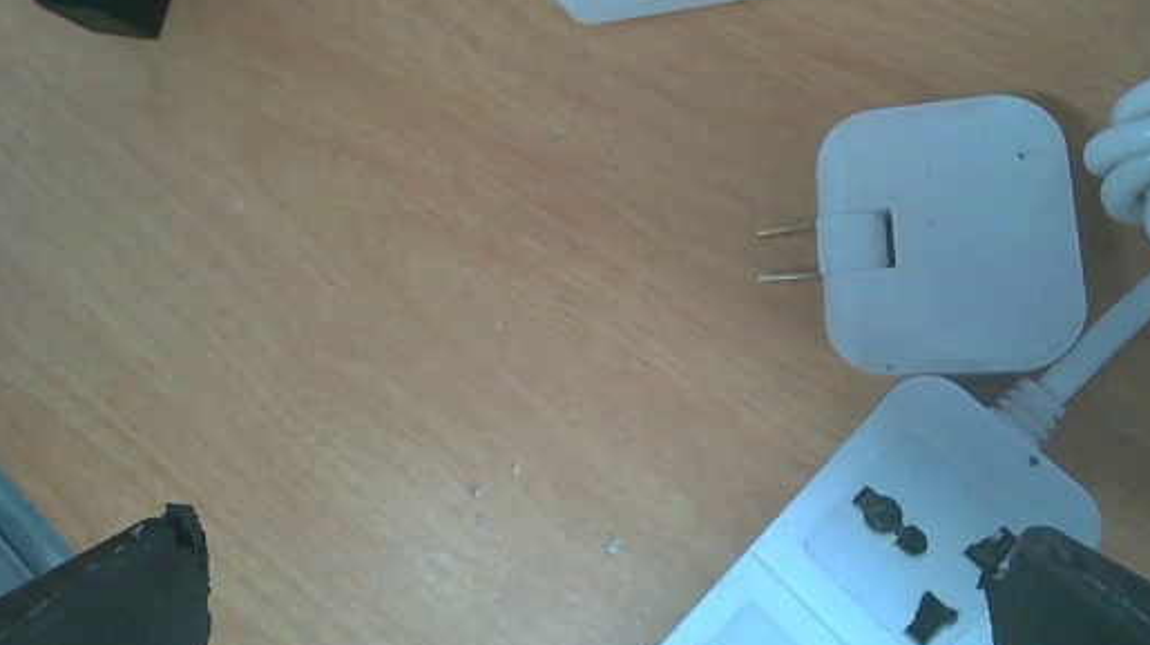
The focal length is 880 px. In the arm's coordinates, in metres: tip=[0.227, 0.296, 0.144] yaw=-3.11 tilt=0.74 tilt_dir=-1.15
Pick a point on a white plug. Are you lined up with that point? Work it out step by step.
White plug: pixel (945, 228)
Spot straight below the gripper: (778, 511)
Error right in the picture ≈ 0.043 m
Error up in the picture ≈ 0.065 m
Picture right, in the arm's axes = (cos(yaw), sin(yaw)) = (cos(-3.11), sin(-3.11)) = (-1.000, -0.032)
Picture up, in the arm's axes = (-sin(yaw), cos(yaw)) = (0.032, -1.000)
Move = error right × picture right + error up × picture up = 0.043 × (-1.000, -0.032) + 0.065 × (0.032, -1.000) = (-0.041, -0.066) m
New position = tip + move = (0.227, 0.296) + (-0.041, -0.066) = (0.186, 0.230) m
Length of the move = √((-0.041)² + (-0.066)²) = 0.078 m
Lined up (within 0.02 m)? 0.078 ≥ 0.02, so no
